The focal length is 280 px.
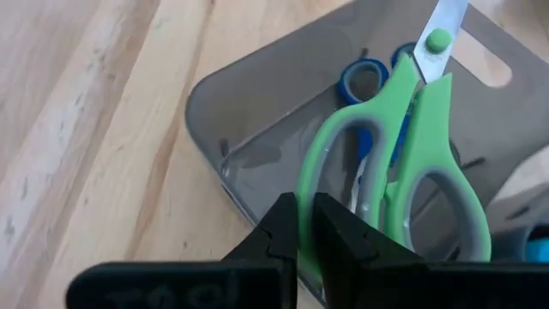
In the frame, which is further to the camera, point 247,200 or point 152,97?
point 152,97

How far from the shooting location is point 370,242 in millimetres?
66

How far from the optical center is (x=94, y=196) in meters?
0.169

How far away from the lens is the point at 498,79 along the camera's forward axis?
230mm

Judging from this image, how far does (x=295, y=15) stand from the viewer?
255 mm

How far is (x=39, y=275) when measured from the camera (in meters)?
0.149

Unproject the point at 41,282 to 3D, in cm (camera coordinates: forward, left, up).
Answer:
(14.8, 12.6, -6.9)

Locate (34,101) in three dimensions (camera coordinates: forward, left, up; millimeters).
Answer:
(186, 164, 37)

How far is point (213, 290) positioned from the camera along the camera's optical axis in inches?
1.38

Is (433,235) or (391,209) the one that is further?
(433,235)

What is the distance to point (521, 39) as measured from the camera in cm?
29.1

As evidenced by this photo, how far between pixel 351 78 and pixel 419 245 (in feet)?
0.403

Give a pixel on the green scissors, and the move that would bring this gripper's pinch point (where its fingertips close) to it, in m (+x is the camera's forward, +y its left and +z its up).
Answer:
(404, 162), offset (-0.001, -0.041, 0.016)

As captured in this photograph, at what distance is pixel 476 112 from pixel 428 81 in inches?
5.31

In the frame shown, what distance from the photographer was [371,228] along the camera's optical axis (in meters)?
0.073

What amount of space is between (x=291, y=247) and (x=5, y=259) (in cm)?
17.7

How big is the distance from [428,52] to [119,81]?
0.656 feet

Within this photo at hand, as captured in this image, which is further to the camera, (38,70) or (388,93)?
(38,70)
